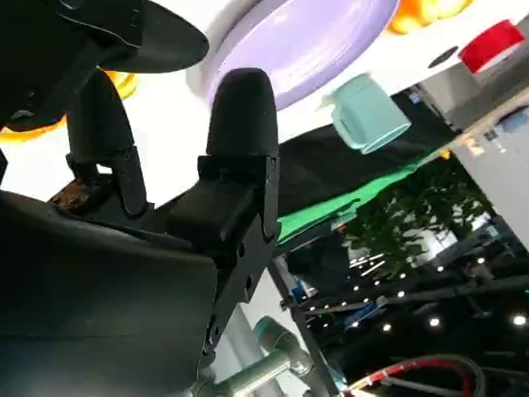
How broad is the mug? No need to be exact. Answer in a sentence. Side to side, the width of the mug is about 84 mm.
